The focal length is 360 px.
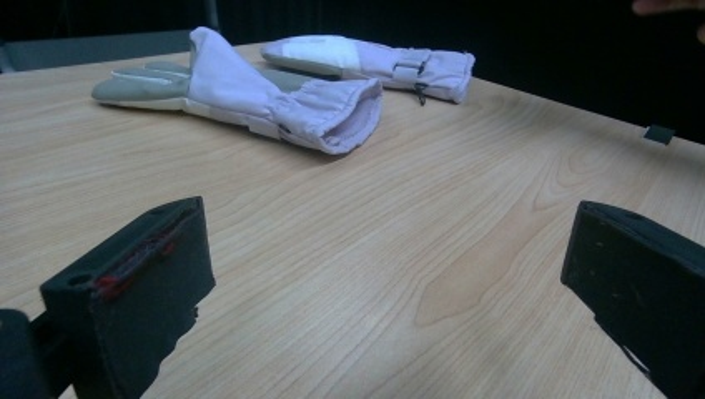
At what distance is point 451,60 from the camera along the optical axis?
41.7cm

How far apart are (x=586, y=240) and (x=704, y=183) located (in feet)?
0.982

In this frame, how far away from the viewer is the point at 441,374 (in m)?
0.137

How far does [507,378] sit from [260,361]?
0.095 m

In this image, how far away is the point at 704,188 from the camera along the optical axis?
0.274 metres

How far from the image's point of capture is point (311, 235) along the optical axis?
7.81 inches

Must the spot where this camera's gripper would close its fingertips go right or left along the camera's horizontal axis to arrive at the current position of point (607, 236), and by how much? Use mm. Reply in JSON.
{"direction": "right", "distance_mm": 44}

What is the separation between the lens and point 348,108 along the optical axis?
0.269 meters

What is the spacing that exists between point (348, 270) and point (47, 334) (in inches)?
5.23

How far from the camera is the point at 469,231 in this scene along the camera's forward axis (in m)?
0.211

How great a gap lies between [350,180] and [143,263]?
19.0 cm

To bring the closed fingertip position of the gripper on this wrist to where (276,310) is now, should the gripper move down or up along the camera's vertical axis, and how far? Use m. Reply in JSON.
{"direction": "down", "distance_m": 0.040}

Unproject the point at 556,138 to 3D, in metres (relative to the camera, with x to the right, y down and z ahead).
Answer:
(0.187, -0.056, 0.331)

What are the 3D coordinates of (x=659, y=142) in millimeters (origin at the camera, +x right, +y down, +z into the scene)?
(291, -55, 340)

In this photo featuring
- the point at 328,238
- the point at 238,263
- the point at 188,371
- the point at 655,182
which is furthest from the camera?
the point at 655,182

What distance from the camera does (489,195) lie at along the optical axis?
9.67 inches

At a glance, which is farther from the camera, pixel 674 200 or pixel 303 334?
pixel 674 200

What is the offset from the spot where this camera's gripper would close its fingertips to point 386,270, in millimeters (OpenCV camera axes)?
(7, 28, 67)

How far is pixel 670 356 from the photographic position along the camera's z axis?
6.3 centimetres

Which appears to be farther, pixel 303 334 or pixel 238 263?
pixel 238 263

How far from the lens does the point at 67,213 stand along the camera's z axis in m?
0.198

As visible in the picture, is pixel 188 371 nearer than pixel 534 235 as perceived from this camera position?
Yes

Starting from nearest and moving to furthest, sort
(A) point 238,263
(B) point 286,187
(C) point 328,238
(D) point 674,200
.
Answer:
(A) point 238,263, (C) point 328,238, (B) point 286,187, (D) point 674,200

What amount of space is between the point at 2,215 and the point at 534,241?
294 millimetres

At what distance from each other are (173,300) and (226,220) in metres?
0.136

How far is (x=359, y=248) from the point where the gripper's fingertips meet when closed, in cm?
8.1

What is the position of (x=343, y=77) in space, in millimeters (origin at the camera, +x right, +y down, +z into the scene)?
(-11, -139, 409)
